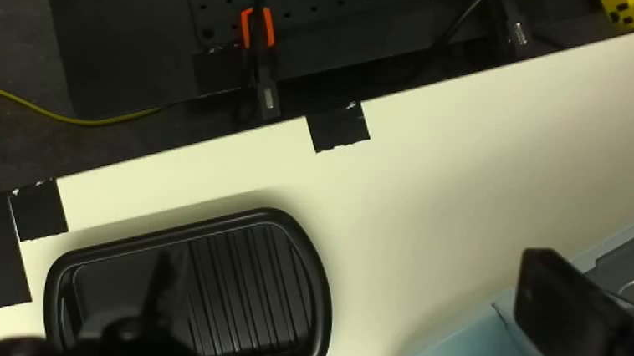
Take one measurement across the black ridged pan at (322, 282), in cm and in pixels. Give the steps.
Actual span ≈ 26.0 cm
Opposite edges: (55, 260), (330, 304)
Apparent span = √((330 - 55)² + (304 - 260)²) = 278 px
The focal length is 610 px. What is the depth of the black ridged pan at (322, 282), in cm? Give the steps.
Distance from the camera = focal length × actual span / apparent span = 610 × 26.0 / 278 = 57.1 cm
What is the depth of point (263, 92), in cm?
62.6
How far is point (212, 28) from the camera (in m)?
0.687
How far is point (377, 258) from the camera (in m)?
0.558
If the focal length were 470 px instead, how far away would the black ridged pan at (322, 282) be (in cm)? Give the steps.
Distance from the camera = focal length × actual span / apparent span = 470 × 26.0 / 278 = 44.0 cm
